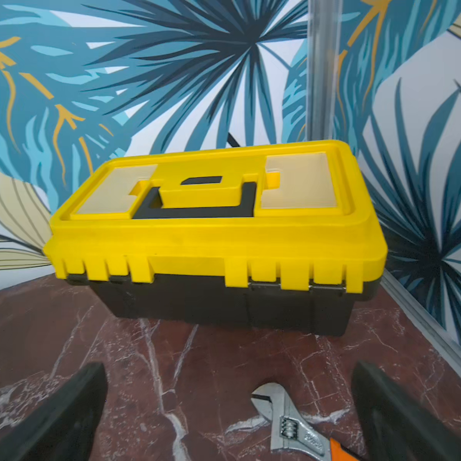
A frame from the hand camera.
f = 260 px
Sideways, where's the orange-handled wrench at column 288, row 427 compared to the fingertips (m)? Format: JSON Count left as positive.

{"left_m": -0.060}

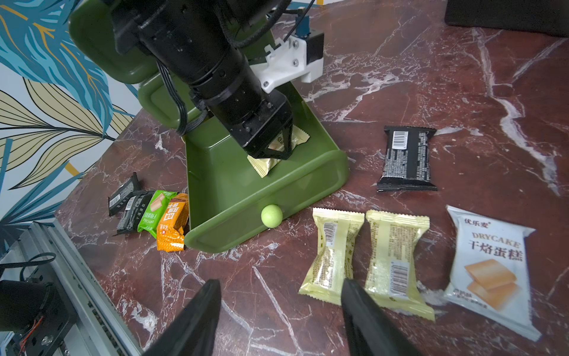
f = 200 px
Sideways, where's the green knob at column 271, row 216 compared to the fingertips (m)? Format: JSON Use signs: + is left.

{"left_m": 0.010}

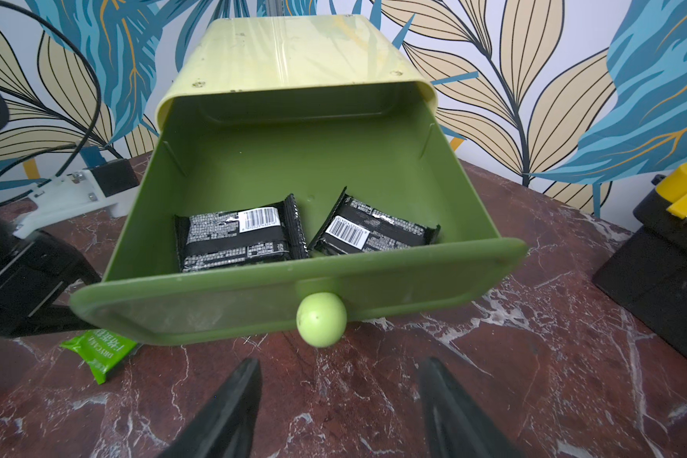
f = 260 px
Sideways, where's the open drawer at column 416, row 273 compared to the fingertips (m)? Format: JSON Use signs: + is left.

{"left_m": -0.034}

